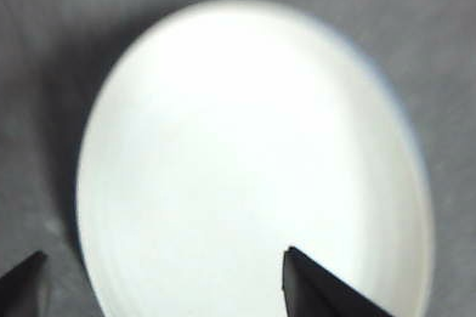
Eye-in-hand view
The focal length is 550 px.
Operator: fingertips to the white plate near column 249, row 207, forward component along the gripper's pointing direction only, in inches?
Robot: 6.3 in.
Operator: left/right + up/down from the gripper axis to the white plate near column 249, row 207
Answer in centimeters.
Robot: You'd move 4.3 cm right and 7.0 cm down.
